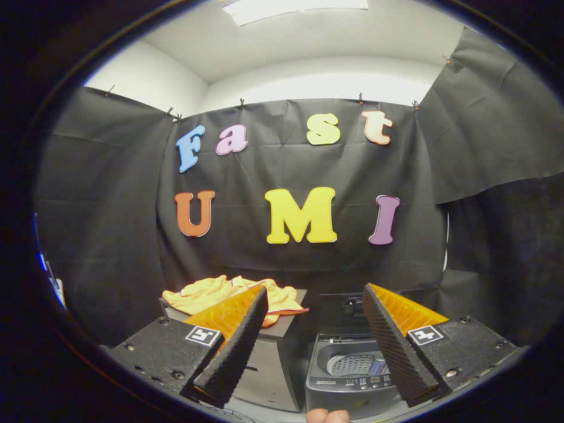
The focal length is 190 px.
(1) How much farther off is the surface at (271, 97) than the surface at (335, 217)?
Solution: 25.0 cm
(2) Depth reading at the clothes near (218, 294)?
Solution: 50.5 cm
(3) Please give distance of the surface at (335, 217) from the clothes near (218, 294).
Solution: 67.3 cm
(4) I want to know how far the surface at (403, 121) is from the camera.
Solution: 88.2 cm
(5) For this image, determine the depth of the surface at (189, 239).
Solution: 109.7 cm
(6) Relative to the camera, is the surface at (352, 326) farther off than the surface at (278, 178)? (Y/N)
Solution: N
